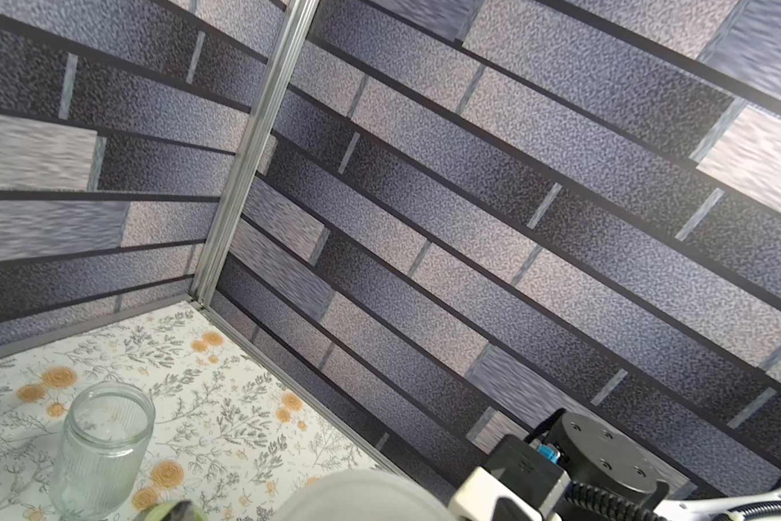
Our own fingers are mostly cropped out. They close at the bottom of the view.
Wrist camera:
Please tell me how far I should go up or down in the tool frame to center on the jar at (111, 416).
The gripper should go 18.2 centimeters down.

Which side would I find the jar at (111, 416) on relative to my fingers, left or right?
Left, that's it.

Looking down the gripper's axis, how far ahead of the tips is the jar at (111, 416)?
Around 22.6 centimeters to go.

